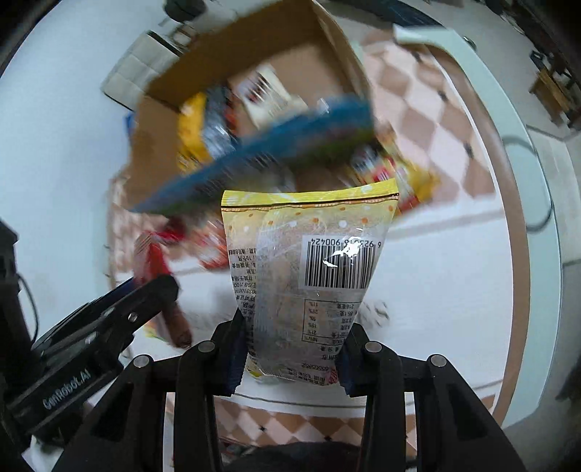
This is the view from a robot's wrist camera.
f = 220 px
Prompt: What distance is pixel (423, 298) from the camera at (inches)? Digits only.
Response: 8.5

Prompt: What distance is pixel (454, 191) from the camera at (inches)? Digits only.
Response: 8.0

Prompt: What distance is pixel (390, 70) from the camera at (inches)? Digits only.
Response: 8.7

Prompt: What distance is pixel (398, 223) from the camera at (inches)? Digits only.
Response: 9.1

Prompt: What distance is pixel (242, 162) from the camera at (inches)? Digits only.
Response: 8.5

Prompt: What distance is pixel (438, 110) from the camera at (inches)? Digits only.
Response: 7.9

